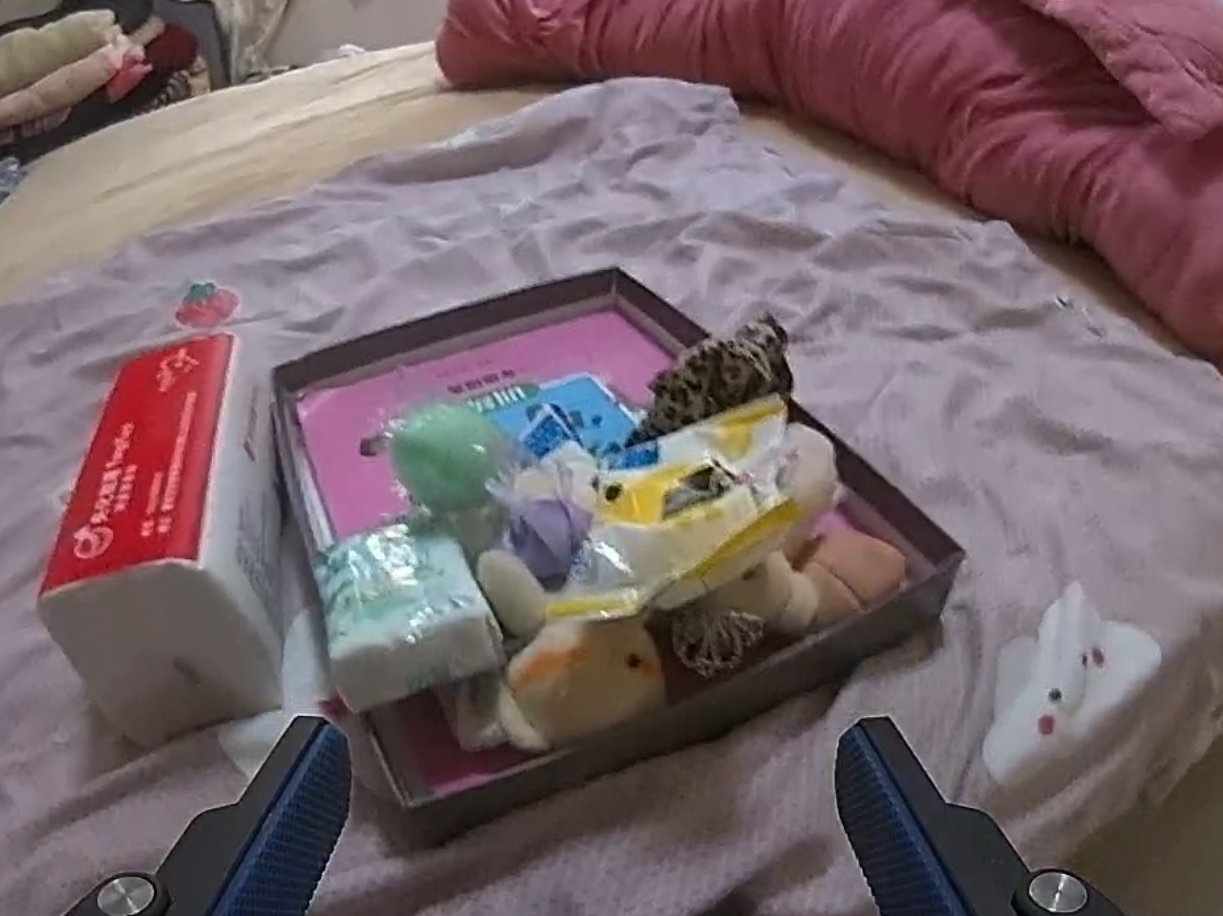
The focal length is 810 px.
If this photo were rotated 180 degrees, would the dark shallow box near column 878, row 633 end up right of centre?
no

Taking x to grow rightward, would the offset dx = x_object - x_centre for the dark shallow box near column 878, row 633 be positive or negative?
positive

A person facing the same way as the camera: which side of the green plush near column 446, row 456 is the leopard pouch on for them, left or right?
right

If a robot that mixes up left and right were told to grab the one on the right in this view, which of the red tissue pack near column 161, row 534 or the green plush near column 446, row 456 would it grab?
the red tissue pack

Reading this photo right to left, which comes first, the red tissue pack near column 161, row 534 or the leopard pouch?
the leopard pouch

